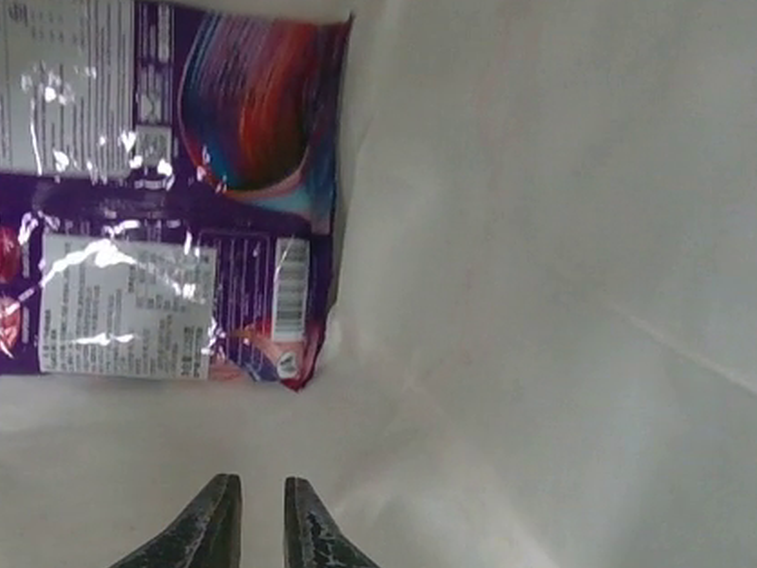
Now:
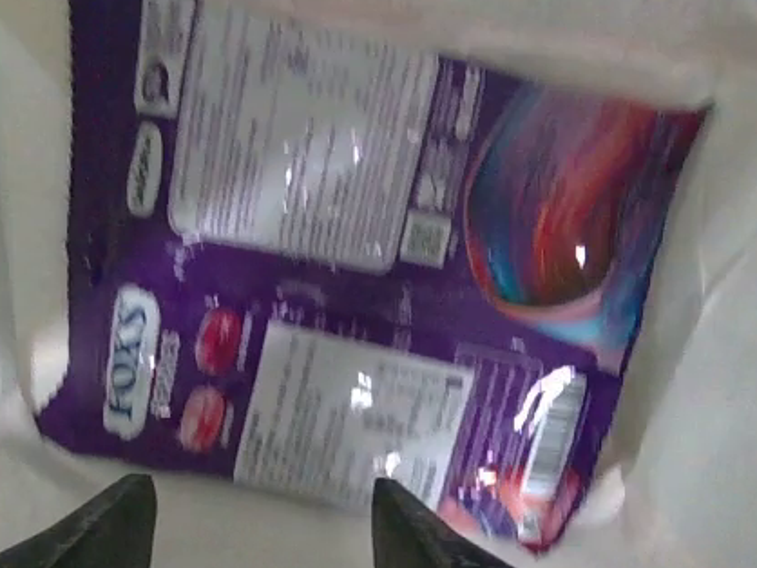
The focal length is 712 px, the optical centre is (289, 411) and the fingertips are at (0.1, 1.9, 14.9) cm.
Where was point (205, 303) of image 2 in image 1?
out of view
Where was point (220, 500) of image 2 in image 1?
[31, 387]
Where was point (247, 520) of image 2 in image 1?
[60, 401]
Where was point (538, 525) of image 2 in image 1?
[296, 365]
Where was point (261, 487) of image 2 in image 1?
[64, 371]
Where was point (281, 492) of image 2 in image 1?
[82, 372]
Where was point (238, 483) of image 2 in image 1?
[44, 371]
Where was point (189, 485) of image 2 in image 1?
[3, 379]
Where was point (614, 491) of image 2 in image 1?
[333, 321]
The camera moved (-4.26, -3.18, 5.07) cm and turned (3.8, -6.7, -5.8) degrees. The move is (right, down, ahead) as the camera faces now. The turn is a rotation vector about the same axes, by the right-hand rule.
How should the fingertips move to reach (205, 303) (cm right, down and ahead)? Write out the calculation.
Match in image 1: out of view, so can't triangulate
Estimated depth ≈ 19.9 cm
Right of the camera = (x − centre x) × depth / focal length = (205 − 289) × 19.9 / 712 = -2.3 cm
Down from the camera = (y − centre y) × depth / focal length = (303 − 411) × 19.9 / 712 = -3.0 cm
Offset = (right, down, depth) − fingertips = (-2.3, -3.0, 19.9) − (0.1, 1.9, 14.9) = (-2.4, -4.9, 5.0) cm
Would the fingertips close on that exact spot? no
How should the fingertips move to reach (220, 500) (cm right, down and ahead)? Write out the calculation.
Match in image 1: (31, 387)
Lens distortion: small
Corrected for the turn = (31, 387) rotated by (-3.8, 6.7, 5.8) degrees = (123, 413)
Shift in x = 123 − 220 = -97 px
Pixels from centre = 123 − 289 = -166 px
Depth = (focal length × move right − pixels from centre × move ahead) / shift = (712 × (-4.26) − (-166) × 5.07) / (-97) = (-3033.12 − (-841.62)) / (-97) = -2191.5 / (-97) = 22.6 cm
Right of the camera = (x − centre x) × depth / focal length = (220 − 289) × 22.6 / 712 = -2.2 cm
Down from the camera = (y − centre y) × depth / focal length = (500 − 411) × 22.6 / 712 = 2.8 cm
Offset = (right, down, depth) − fingertips = (-2.2, 2.8, 22.6) − (0.1, 1.9, 14.9) = (-2.3, 0.9, 7.7) cm
Would the fingertips close on that exact spot? no
